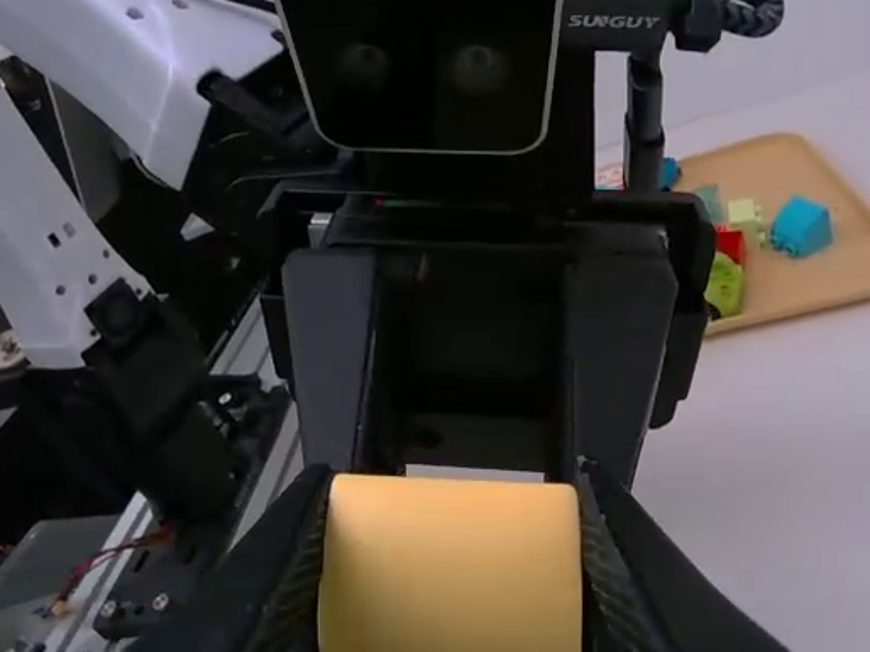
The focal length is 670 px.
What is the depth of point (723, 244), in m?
0.511
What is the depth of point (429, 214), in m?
0.143
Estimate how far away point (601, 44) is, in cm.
10.8
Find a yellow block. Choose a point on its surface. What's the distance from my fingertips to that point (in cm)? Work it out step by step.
Where the fingertips would meet: at (450, 497), depth ~ 9.5 cm
Yellow block: at (437, 566), depth ~ 7.9 cm
Forward = object depth - fingertip depth = 7.9 - 9.5 = -1.6 cm
Right of the fingertips ~ -0.2 cm
Down from the fingertips ~ 0.3 cm
Distance = sqrt(forward**2 + right**2 + down**2) = sqrt((-1.6)**2 + (-0.2)**2 + 0.3**2) = 1.6 cm
